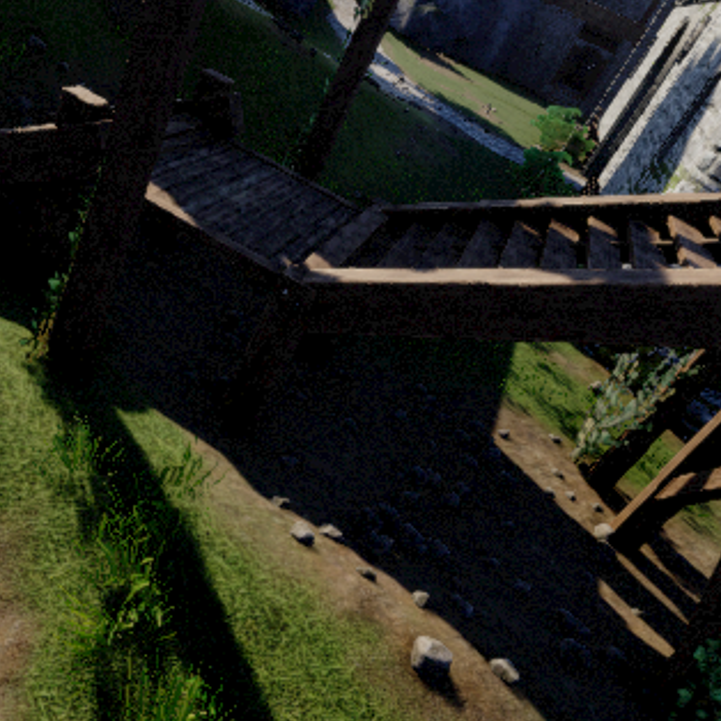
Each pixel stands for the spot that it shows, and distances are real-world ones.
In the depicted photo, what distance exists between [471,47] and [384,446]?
46.1 meters

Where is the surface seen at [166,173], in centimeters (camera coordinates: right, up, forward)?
(-216, 204, 786)

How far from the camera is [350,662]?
16.5ft

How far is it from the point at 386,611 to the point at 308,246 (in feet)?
13.0

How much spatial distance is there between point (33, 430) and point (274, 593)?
2.23m

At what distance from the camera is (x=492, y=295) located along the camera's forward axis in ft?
21.0

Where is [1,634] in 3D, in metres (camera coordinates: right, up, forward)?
(-2.26, -1.73, 4.26)

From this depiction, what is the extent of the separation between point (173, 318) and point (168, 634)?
17.4ft

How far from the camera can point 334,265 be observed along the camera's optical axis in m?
7.43

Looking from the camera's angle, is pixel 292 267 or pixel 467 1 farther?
pixel 467 1

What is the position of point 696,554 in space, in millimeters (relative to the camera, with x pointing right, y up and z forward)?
(4725, -2837, 11578)

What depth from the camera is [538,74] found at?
5208 cm

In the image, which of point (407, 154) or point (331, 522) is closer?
point (331, 522)

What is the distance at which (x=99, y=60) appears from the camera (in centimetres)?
1234

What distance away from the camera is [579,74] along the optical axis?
180 ft

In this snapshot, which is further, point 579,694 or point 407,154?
point 407,154

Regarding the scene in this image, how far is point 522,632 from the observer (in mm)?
6858

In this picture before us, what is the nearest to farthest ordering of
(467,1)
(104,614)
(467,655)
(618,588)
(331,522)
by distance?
(104,614) → (467,655) → (331,522) → (618,588) → (467,1)

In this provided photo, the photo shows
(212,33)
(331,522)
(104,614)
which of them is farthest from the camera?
(212,33)

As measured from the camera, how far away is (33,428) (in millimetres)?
5377

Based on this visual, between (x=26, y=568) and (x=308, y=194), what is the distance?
6.06 metres

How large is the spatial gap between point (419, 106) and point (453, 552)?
2574cm

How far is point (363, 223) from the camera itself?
881 cm
